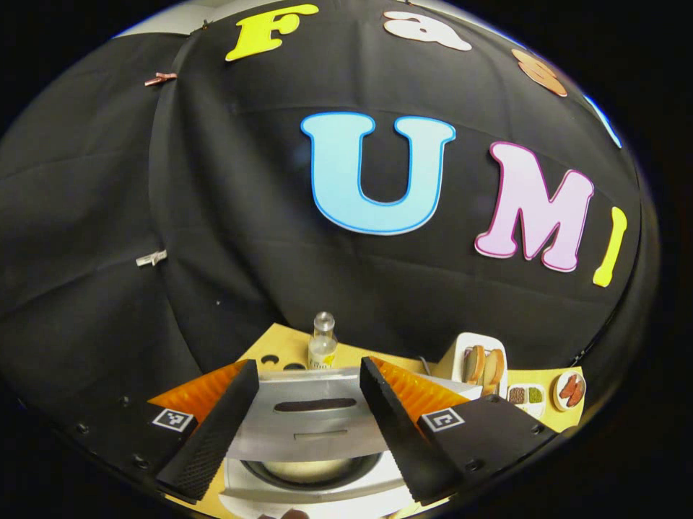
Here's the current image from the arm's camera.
Looking at the spot at pixel column 377, row 339 and the spot at pixel column 246, row 132, the camera sits closer to the spot at pixel column 246, row 132.
The spot at pixel column 310, row 166 lies at roughly 46.7 cm from the camera.
Measured from the camera, the spot at pixel column 154, row 161 is 44.4 cm away.
The range from the camera to the spot at pixel column 191, row 421 is 5.4 cm.
The camera depth at the spot at pixel column 359, row 130 is 41.9 cm.
